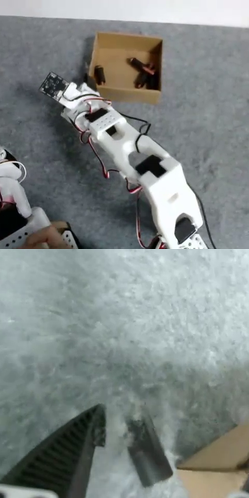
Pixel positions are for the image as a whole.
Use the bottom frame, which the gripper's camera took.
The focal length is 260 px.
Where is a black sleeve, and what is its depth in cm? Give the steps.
Pixel: (148, 455)
Edges: (132, 418), (158, 482)
Size in pixels = sqrt((158 - 132)^2 + (482 - 418)^2) = 69 px
True size: about 3.5 cm
Depth = focal length * true size / size in pixels = 260 * 3.5 / 69 = 13.2 cm
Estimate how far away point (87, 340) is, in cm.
15.7
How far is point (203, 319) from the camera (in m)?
0.194
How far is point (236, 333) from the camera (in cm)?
20.1
